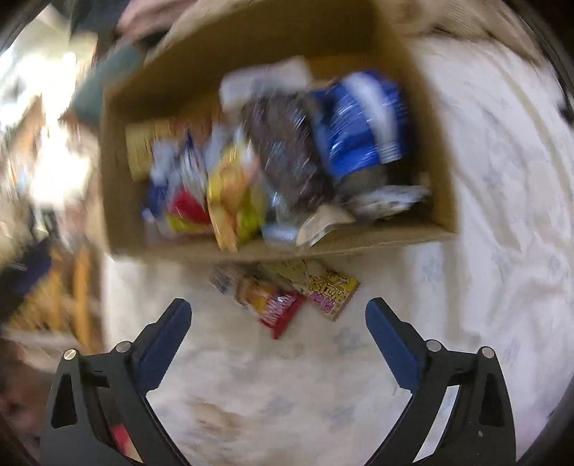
Distance between the spot at pixel (x=452, y=293) and the spot at pixel (x=175, y=247) please
I need it in cm. Answer: 22.8 cm
what depth is the spot at pixel (x=95, y=249) at
I need it in cm. Answer: 129.1 cm
What's the depth to the spot at pixel (x=368, y=121), in cm? Answer: 9.5 cm
If I'm looking through this camera, how far away is the spot at pixel (x=409, y=275), in cm? Answer: 15.4 cm
Looking at this photo, is the spot at pixel (x=201, y=220) farther from the camera than the spot at pixel (x=452, y=293)? True or false? Answer: true
Of the spot at pixel (x=175, y=247) and the spot at pixel (x=308, y=118), which has the smaller depth? Answer: the spot at pixel (x=308, y=118)
How far do you reckon the spot at pixel (x=308, y=118) is from the spot at pixel (x=368, y=121), in cm? Answer: 4.9 cm
